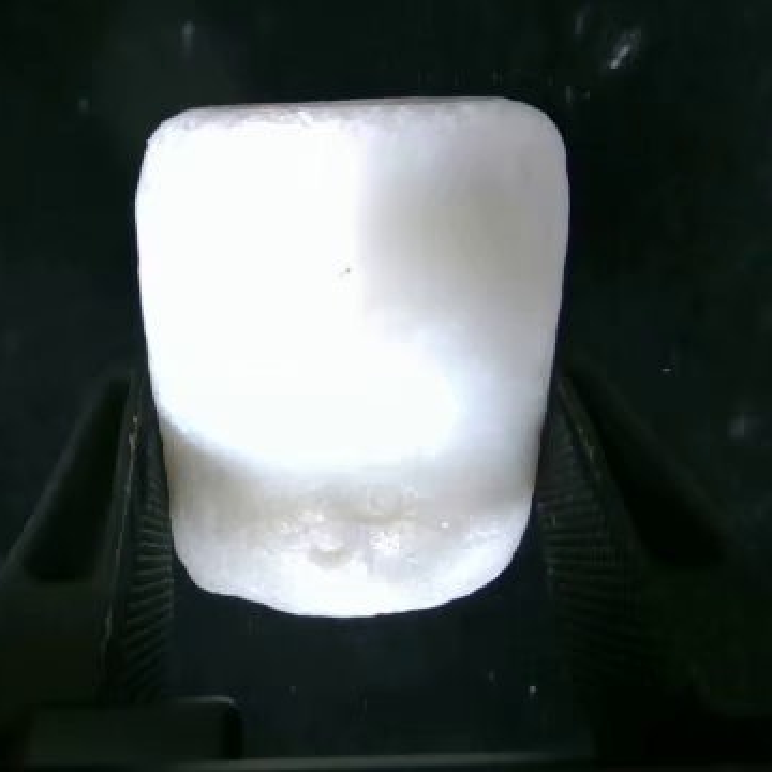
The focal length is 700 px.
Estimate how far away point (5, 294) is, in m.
0.132
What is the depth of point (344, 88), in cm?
12.1
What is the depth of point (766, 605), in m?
0.076
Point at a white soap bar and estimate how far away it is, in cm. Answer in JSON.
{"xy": [352, 224], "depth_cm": 9.2}
